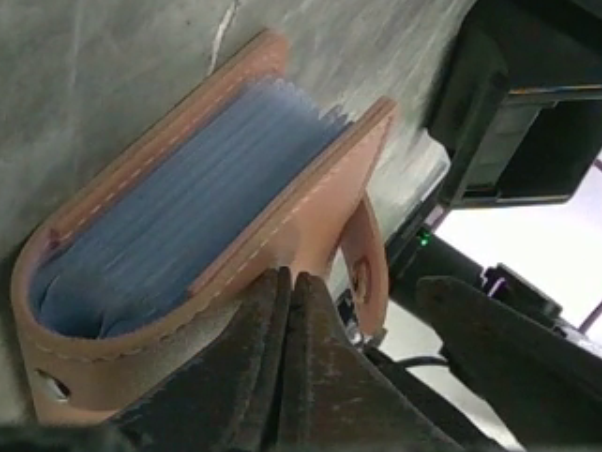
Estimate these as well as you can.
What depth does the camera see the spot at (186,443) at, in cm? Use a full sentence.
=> From the viewpoint of this photo, the spot at (186,443) is 7.5 cm away.
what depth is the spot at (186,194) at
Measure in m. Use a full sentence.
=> The spot at (186,194) is at a depth of 0.131 m.
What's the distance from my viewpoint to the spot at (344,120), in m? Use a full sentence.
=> Along the camera's viewing axis, the spot at (344,120) is 0.149 m out.
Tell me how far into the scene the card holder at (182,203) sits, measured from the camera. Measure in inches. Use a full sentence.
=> Along the camera's viewing axis, the card holder at (182,203) is 5.1 in out.
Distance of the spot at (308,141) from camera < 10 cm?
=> no
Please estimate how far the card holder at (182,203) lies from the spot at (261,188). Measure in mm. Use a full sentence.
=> The distance separating the card holder at (182,203) and the spot at (261,188) is roughly 14 mm.
